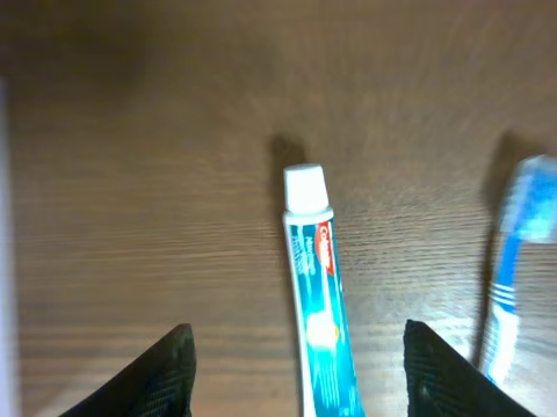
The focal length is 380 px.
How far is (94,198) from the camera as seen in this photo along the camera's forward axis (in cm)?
18.3

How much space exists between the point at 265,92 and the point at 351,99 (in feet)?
0.128

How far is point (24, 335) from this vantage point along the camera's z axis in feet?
0.656

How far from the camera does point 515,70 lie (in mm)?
164

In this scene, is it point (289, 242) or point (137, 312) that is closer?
point (289, 242)

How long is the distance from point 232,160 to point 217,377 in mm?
115

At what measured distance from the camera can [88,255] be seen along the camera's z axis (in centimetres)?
19.0

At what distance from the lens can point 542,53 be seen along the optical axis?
162 mm

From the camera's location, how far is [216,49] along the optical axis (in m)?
0.167

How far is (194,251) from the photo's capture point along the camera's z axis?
7.36 inches

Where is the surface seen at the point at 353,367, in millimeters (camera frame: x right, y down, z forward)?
(38, 80, 188)

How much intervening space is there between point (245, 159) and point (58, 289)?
0.117 m

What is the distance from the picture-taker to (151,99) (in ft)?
0.567

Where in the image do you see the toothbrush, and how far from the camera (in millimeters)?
[506,269], 173 millimeters

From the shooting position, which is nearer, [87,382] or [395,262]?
[395,262]

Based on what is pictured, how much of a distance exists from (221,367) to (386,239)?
10.9 cm

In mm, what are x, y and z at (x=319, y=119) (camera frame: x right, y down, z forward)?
(19, -41, 172)

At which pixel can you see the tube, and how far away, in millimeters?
(315,302), 169 millimeters

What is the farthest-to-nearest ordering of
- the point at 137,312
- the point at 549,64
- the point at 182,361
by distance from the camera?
1. the point at 137,312
2. the point at 549,64
3. the point at 182,361
